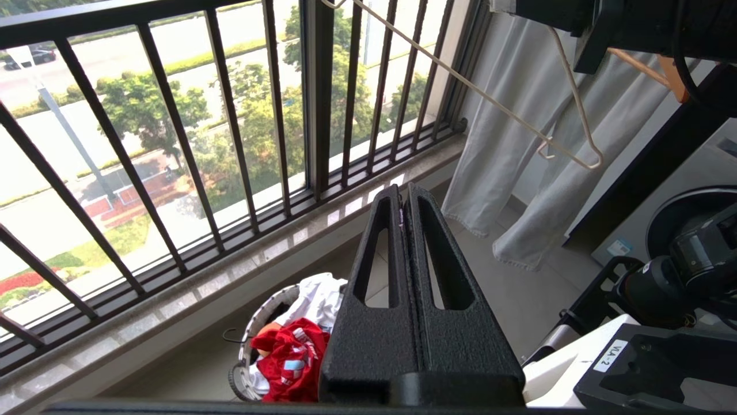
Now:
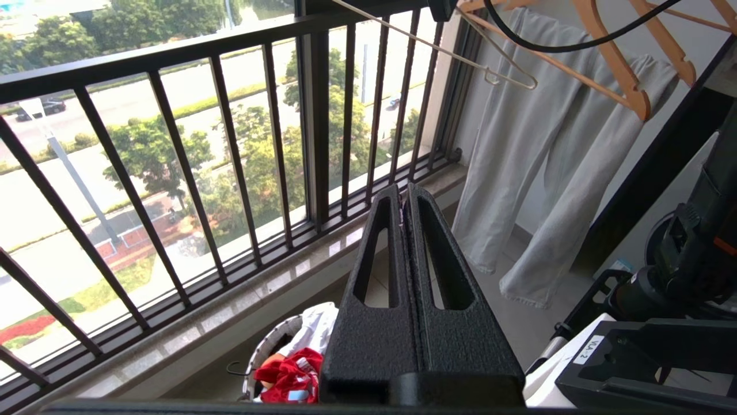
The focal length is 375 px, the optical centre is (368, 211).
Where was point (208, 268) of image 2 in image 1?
[204, 234]
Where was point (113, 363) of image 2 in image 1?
[109, 326]
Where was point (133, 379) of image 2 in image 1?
[129, 342]
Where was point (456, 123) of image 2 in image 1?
[463, 91]
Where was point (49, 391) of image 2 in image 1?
[45, 352]
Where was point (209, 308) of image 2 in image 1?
[205, 274]
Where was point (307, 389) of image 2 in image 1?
[303, 359]
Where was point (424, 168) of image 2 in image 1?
[427, 137]
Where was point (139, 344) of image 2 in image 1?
[135, 308]
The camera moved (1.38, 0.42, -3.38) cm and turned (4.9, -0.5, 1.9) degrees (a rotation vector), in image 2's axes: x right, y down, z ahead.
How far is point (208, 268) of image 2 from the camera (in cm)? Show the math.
Same point in image 1: (204, 234)
Lens distortion: small
Corrected for the turn = (204, 234) rotated by (-4.9, 0.5, -1.9) degrees = (208, 272)
Disparity in y = 272 - 268 = 4 px, too small to triangulate
Estimated depth ≈ 124.9 cm
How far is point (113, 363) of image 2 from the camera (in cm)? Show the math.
Same point in image 1: (109, 326)
Lens distortion: small
Corrected for the turn = (109, 326) rotated by (-4.9, 0.5, -1.9) degrees = (110, 370)
Disparity in y = 370 - 363 = 7 px, too small to triangulate
Estimated depth ≈ 112.0 cm
